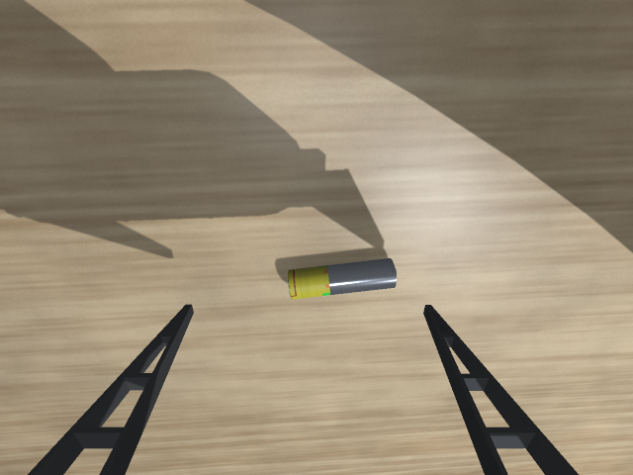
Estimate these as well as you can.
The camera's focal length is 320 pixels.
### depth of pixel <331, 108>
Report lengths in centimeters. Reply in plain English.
Maybe 12.3 cm.

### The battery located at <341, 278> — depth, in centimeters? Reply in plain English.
It's about 14.9 cm away.

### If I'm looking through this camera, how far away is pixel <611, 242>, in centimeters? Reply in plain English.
The depth is 16.3 cm.

